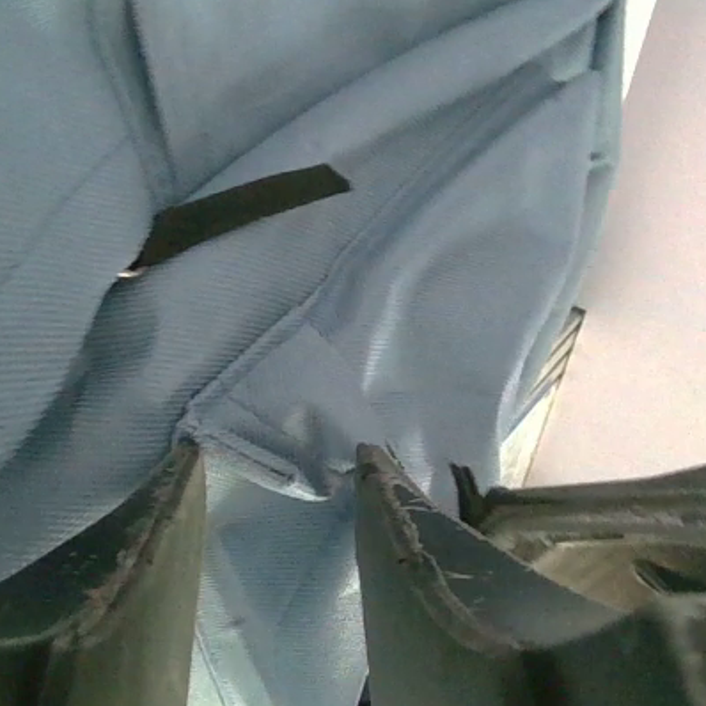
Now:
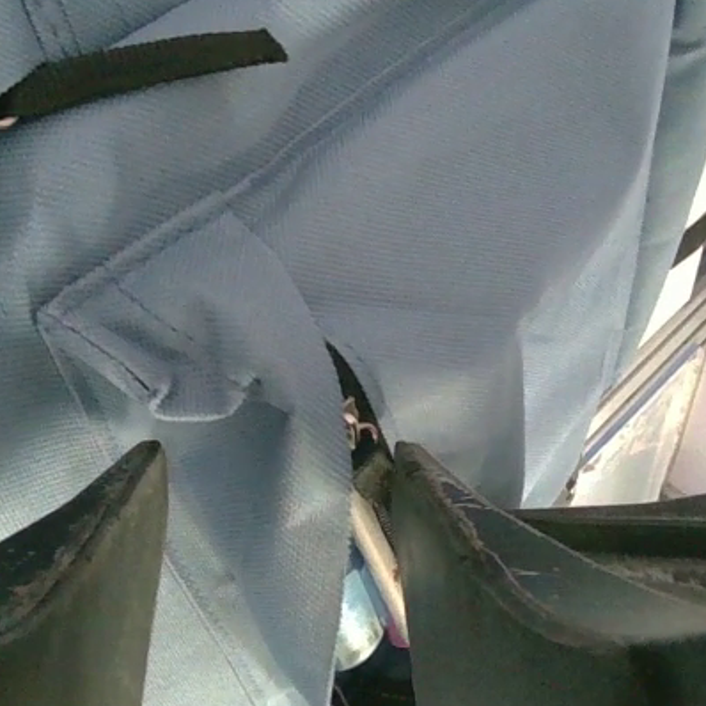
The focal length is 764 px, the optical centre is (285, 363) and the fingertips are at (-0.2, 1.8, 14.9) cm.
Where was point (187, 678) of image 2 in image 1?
out of view
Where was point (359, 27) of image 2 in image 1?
[379, 155]
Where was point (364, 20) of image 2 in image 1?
[383, 149]
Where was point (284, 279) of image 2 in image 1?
[351, 376]
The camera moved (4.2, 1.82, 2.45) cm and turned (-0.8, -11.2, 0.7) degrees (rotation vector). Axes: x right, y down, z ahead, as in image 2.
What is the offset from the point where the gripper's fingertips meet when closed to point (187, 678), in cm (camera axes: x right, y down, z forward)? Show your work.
Same point in image 1: out of view, so can't triangulate
Estimated depth ≈ 20.5 cm
Right of the camera = (x − centre x) × depth ÷ focal length = (187 − 285) × 20.5 ÷ 764 = -2.6 cm
Down from the camera = (y − centre y) × depth ÷ focal length = (678 − 363) × 20.5 ÷ 764 = 8.5 cm
Offset = (right, down, depth) − fingertips = (-2.6, 8.5, 20.5) − (-0.2, 1.8, 14.9) = (-2.4, 6.7, 5.6) cm
Between the fingers? no
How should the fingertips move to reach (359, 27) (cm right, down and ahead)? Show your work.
Same point in image 1: (379, 155)
Lens distortion: small
Without the rotation = (379, 155) rotated by (0.8, 11.2, -0.7) degrees = (534, 132)
Shift in x = 534 − 359 = 175 px
Pixels from centre = 534 − 285 = 249 px
Depth = (focal length × move right − pixels from centre × move ahead) ÷ shift = (764 × 4.2 − 249 × 2.45) ÷ 175 = (3208.8 − 610.05) ÷ 175 = 2598.75 ÷ 175 = 14.8 cm
Right of the camera = (x − centre x) × depth ÷ focal length = (359 − 285) × 14.8 ÷ 764 = 1.4 cm
Down from the camera = (y − centre y) × depth ÷ focal length = (27 − 363) × 14.8 ÷ 764 = -6.5 cm
Offset = (right, down, depth) − fingertips = (1.4, -6.5, 14.8) − (-0.2, 1.8, 14.9) = (1.6, -8.3, -0.1) cm
Between the fingers? no
